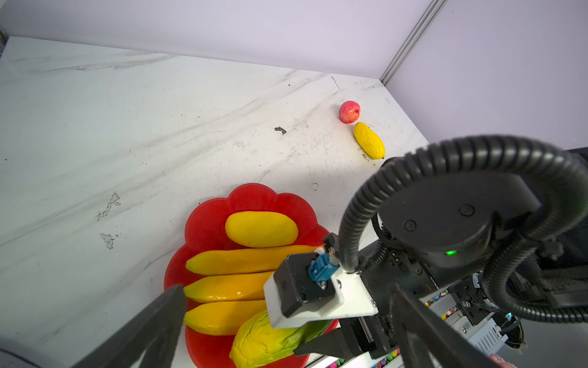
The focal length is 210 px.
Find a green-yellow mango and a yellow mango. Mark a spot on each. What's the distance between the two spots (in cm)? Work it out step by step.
Green-yellow mango: pixel (267, 344), depth ≈ 20.7 cm
Yellow mango: pixel (260, 228), depth ≈ 32.2 cm
Gap across the image ≈ 8.8 cm
Depth gap = 32.2 − 20.7 = 11.5 cm
Distance = √(gap across the image² + depth gap²) = √(8.8² + 11.5²) = 14.5 cm
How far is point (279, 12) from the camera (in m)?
0.598
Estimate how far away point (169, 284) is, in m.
0.254
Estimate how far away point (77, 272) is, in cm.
27.1
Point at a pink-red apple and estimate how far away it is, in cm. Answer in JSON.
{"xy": [349, 111], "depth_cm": 60.7}
